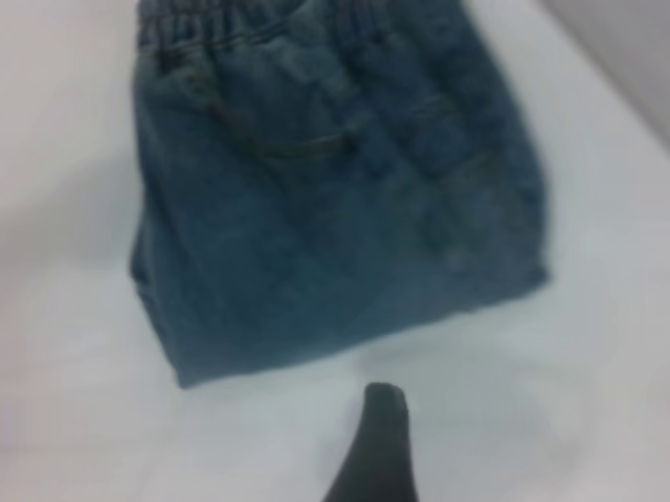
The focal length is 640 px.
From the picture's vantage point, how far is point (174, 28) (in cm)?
47.6

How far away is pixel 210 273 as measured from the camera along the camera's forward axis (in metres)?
0.424

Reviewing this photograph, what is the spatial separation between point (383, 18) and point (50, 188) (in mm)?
273

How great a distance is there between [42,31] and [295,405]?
1.083 feet

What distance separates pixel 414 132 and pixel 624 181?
155mm

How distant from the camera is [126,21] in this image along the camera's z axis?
47.9 cm

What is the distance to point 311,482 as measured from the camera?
0.425 metres

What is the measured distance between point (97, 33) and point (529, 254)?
352mm

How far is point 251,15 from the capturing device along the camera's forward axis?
0.481m

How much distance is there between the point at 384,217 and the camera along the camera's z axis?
442 millimetres

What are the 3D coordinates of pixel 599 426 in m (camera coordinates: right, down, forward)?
(0.182, 0.114, 0.434)

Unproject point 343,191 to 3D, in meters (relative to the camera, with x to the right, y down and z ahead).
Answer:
(0.010, -0.046, 0.447)

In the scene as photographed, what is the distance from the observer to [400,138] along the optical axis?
1.515 feet

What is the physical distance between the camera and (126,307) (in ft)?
1.442

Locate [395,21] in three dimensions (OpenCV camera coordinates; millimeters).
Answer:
(49, -178, 481)

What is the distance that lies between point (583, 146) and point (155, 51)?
12.57 inches

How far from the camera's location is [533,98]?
47.2 centimetres

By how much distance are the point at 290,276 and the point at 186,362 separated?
0.090 meters
